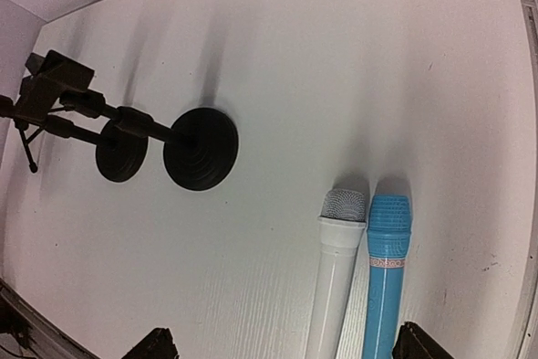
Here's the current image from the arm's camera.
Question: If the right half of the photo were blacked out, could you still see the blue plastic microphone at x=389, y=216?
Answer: no

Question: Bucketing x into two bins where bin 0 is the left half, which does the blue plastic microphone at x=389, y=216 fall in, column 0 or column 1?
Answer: column 1

